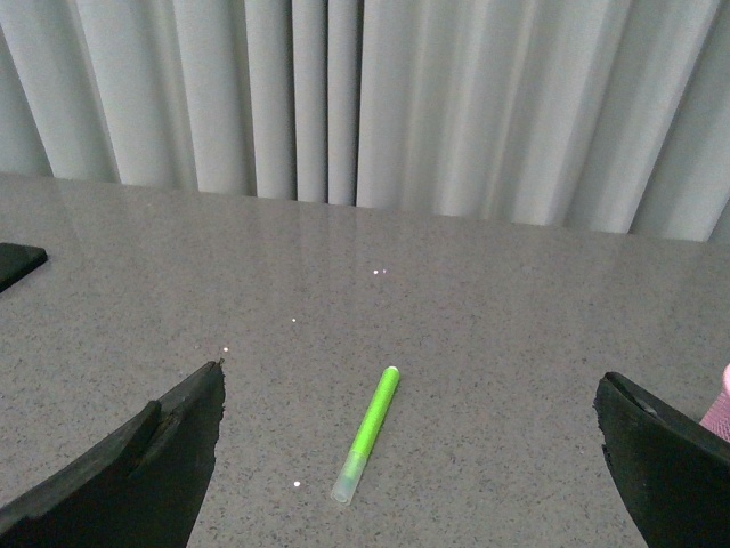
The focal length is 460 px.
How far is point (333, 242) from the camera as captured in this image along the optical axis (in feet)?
2.088

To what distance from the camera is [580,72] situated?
23.17 inches

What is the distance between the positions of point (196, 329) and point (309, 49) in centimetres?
40.9

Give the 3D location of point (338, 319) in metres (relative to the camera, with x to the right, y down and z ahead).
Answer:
(-0.028, 0.041, 0.490)

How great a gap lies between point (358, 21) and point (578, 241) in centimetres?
43.9

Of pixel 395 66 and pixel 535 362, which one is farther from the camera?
pixel 395 66

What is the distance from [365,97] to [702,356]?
51.4 cm

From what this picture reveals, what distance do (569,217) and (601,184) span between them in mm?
70

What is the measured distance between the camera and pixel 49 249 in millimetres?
591

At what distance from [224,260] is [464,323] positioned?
310 millimetres

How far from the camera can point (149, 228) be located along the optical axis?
2.138 ft

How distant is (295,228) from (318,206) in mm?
90

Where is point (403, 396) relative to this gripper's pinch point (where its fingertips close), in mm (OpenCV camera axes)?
(25, 81, 298)

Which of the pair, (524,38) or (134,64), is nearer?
(524,38)

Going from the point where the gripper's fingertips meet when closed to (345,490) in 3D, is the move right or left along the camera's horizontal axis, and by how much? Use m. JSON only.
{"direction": "left", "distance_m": 0.023}

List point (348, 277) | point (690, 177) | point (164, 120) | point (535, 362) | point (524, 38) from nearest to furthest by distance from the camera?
point (535, 362), point (348, 277), point (524, 38), point (690, 177), point (164, 120)

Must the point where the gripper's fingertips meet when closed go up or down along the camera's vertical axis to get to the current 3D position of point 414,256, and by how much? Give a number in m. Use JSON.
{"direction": "up", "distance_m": 0.054}

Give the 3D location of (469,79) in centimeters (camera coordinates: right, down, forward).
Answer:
(14.3, -27.4, 61.7)

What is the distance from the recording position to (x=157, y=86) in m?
0.711

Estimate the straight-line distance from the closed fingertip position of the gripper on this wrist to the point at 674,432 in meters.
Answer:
0.051

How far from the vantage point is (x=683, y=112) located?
627mm

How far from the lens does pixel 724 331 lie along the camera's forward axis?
49.6 centimetres

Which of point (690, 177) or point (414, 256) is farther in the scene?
point (690, 177)

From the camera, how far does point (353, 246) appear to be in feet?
2.074

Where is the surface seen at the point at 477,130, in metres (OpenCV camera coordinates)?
(0.163, -0.216, 0.656)

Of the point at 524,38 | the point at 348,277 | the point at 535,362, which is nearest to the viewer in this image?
the point at 535,362

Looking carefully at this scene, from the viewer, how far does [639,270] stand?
607mm
